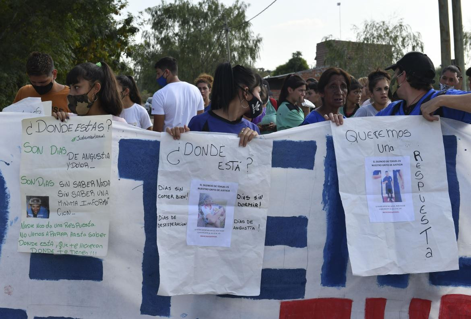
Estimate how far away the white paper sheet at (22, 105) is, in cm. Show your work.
Endpoints: (1, 111), (43, 112)
True size ≈ 27.1 cm
Apparent size = √((43 − 1)² + (112 − 111)²) = 42 px
Focal length ≈ 490 px
Distance from the camera = focal length × true size / apparent size = 490 × 27.1 / 42 = 316.2 cm
